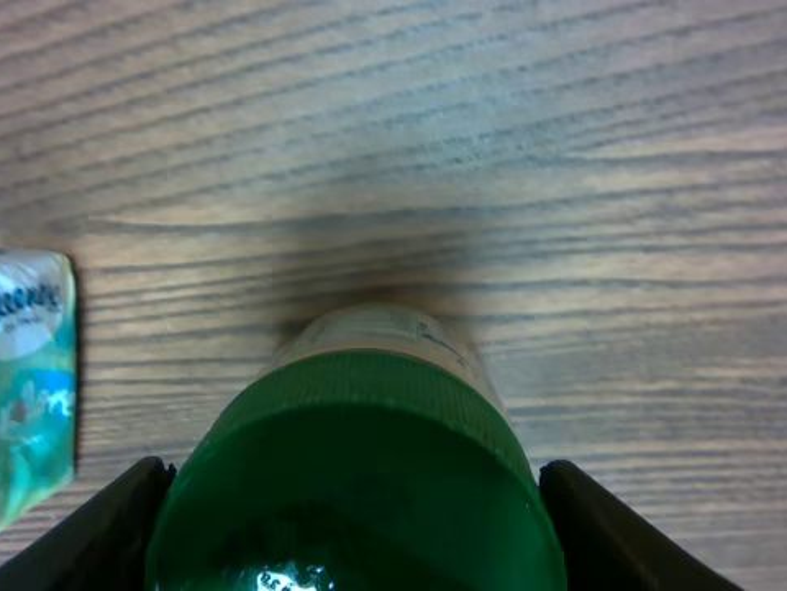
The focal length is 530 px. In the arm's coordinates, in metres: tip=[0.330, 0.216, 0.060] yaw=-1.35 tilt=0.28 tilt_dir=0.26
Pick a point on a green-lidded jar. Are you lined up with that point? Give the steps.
Green-lidded jar: at (353, 486)
Where the gripper would land: (371, 488)
Gap right in the picture: about -0.002 m
Gap up in the picture: about 0.013 m
Picture right, in the arm's axes = (cos(yaw), sin(yaw)) = (cos(-1.35), sin(-1.35)) = (0.219, -0.976)
Picture up, in the arm's axes = (-sin(yaw), cos(yaw)) = (0.976, 0.219)
Move = gap right * picture right + gap up * picture up = -0.002 * (0.219, -0.976) + 0.013 * (0.976, 0.219) = (0.012, 0.005) m
New position = tip + move = (0.330, 0.216) + (0.012, 0.005) = (0.342, 0.221) m
Length of the move = sqrt(0.012^2 + 0.005^2) = 0.013 m
Lined up (within 0.02 m)? 0.013 < 0.02, so yes
